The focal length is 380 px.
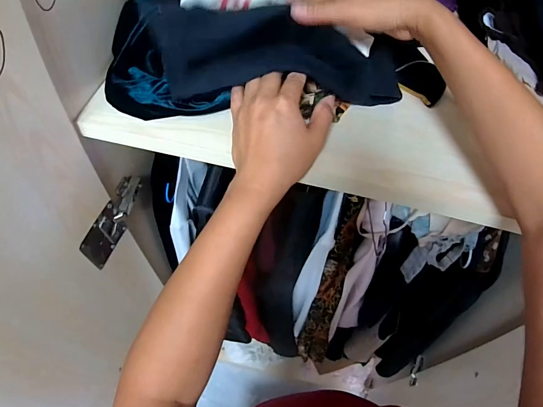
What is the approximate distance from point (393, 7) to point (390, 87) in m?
0.137

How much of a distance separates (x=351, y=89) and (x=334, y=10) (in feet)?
0.340

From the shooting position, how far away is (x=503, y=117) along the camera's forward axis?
270 millimetres

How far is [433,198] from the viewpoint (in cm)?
36.6

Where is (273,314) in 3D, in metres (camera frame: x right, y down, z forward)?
(0.005, 0.289, 0.954)

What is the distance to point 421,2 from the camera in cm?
28.3

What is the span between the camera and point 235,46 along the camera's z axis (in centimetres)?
36.8

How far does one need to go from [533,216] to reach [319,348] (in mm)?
837

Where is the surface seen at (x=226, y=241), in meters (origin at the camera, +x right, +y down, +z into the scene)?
(-0.040, 0.034, 0.334)

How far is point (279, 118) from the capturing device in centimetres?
34.5

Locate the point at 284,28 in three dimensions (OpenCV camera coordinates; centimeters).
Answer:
(1.3, -18.1, 36.1)

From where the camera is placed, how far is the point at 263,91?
0.364 meters

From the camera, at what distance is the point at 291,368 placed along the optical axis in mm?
1648

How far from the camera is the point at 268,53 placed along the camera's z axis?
373 mm

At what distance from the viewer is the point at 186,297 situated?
0.317 metres

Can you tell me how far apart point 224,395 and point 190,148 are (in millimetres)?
1600

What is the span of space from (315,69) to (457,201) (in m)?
0.207
